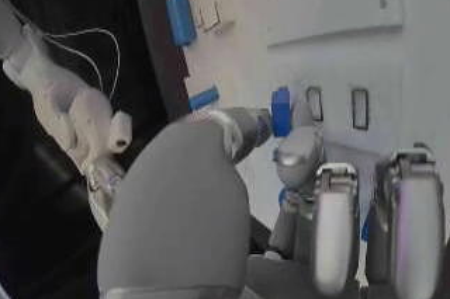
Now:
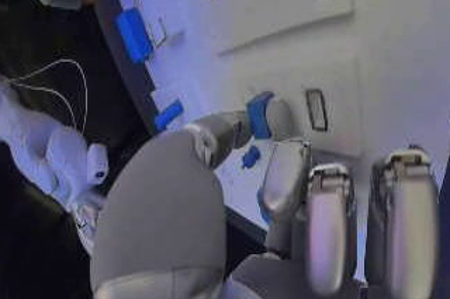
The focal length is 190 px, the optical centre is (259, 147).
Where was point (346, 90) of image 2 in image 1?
[389, 93]
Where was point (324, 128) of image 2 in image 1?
[364, 127]
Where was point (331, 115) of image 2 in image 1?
[372, 115]
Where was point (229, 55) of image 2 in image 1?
[280, 49]
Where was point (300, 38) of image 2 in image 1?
[352, 42]
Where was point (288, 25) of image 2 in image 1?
[345, 28]
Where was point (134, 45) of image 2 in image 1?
[179, 28]
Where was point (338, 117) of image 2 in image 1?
[379, 117]
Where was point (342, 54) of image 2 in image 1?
[389, 60]
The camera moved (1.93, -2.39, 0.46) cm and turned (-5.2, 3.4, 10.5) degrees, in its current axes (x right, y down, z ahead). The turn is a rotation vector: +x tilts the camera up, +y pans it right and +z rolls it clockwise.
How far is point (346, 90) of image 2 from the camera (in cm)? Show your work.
Match in image 1: (389, 93)
Lens distortion: too large to triangulate
Estimated depth ≈ 9.4 cm
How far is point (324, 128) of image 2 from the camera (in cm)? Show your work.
Match in image 1: (364, 127)
Lens distortion: too large to triangulate
Estimated depth ≈ 11.6 cm
